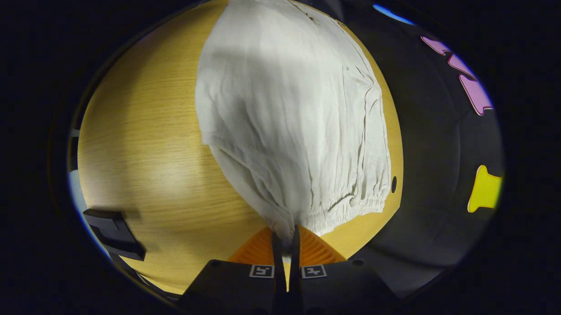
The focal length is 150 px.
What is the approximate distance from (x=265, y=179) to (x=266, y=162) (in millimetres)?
18

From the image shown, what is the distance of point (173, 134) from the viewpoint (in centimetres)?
9.6

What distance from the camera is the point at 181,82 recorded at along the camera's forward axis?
0.095 meters

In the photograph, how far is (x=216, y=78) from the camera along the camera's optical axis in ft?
0.370

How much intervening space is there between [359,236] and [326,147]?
25.6 cm

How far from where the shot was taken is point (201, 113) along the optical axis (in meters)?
0.110

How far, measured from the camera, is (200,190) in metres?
0.108

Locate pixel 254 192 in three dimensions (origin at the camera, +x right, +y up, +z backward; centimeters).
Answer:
(-2.4, -3.5, -12.4)

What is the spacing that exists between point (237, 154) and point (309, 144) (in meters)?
0.077

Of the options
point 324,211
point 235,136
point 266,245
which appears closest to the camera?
point 266,245

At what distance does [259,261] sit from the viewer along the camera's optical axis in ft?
0.224

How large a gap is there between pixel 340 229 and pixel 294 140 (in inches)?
7.44

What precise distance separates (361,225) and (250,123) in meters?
0.301

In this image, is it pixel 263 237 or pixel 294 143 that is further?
pixel 294 143

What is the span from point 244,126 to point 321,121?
0.302 feet

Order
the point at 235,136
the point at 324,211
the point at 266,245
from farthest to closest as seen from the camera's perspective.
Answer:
1. the point at 324,211
2. the point at 235,136
3. the point at 266,245

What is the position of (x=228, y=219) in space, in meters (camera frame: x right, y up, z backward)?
(-0.051, -0.067, -0.123)

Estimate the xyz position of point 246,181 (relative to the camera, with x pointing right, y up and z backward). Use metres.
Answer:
(-0.029, -0.024, -0.122)

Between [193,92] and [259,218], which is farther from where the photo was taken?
[259,218]

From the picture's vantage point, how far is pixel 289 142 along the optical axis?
5.64 inches

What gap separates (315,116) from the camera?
16.2cm

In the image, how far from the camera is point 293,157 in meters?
0.144

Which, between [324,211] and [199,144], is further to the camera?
[324,211]
